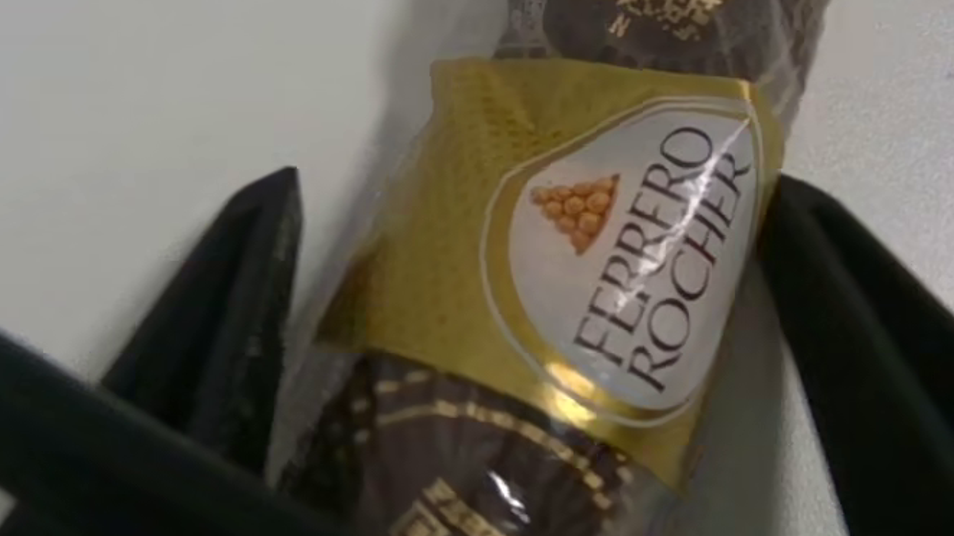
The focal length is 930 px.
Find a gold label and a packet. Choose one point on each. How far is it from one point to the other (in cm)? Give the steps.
Gold label: pixel (551, 264), depth ≈ 9.4 cm
Packet: pixel (525, 317), depth ≈ 9.2 cm
Difference in the image plane ≈ 0.6 cm
Depth difference = 9.4 − 9.2 = 0.2 cm
Distance = √(difference in the image plane² + depth difference²) = √(0.6² + 0.2²) = 0.6 cm
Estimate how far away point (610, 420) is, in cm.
9.1
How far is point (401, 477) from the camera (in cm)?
9.0
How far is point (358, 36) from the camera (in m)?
0.14
